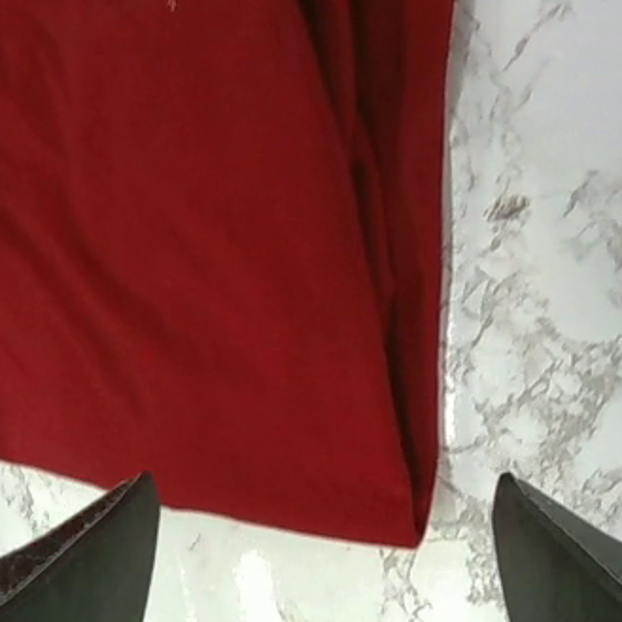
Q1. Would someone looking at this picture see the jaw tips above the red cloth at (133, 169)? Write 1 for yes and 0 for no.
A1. 0.

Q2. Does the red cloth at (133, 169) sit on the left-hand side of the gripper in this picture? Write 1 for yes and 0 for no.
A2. 1

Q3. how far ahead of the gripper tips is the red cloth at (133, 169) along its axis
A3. 142 mm.

